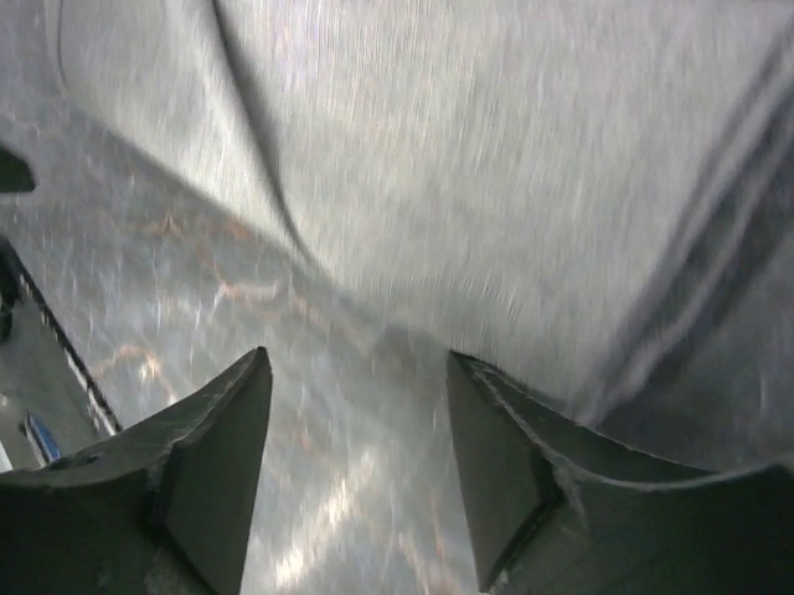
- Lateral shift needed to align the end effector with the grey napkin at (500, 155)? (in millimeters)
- Right: 33 millimeters
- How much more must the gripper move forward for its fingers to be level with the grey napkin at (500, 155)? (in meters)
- Around 0.022 meters
